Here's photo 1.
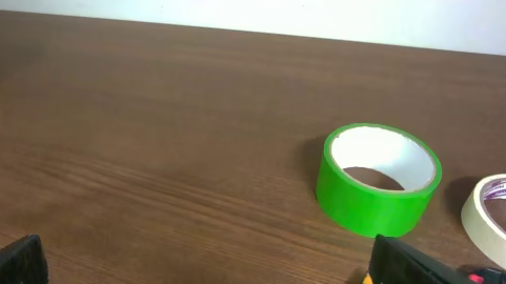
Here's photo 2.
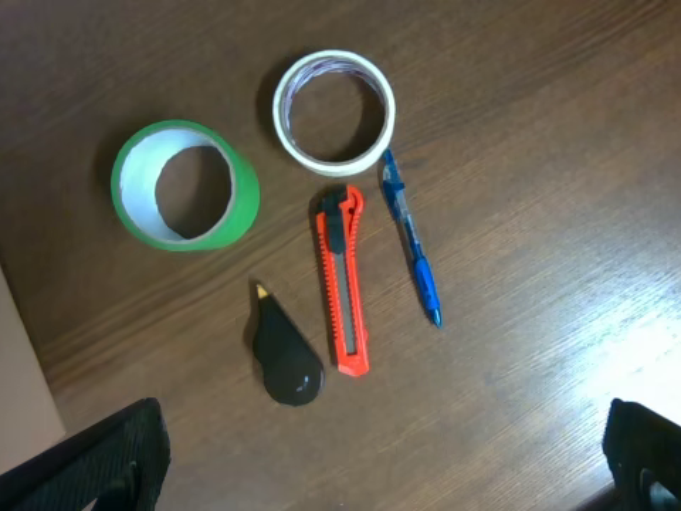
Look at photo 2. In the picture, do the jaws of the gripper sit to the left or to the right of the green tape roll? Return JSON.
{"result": "right"}
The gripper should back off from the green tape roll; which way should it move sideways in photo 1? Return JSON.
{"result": "left"}
